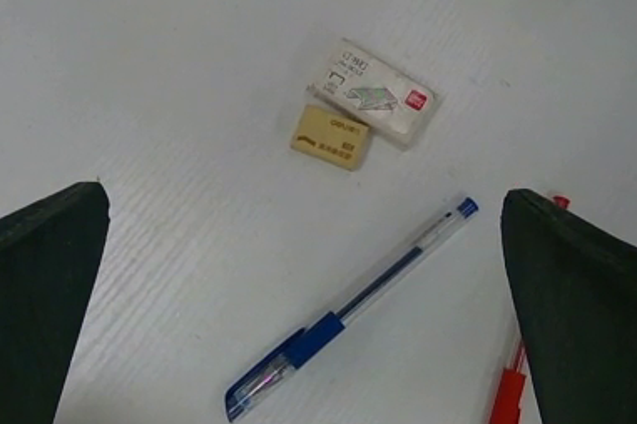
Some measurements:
### Determine whether the gripper is lined up with the cream block to a tolerance of 5 centimetres. Return a boolean.
false

### Do I correct left or right to get aligned with the blue pen? Tell me briefly.
My answer: right.

### What's the lateral misalignment of the small white box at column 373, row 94 relative to the jaws? Tell me briefly.
Approximately 2.8 centimetres to the right.

### What forward distance along the gripper's axis separates the fingertips from the blue pen? Tell me briefly.
Roughly 4.4 centimetres.

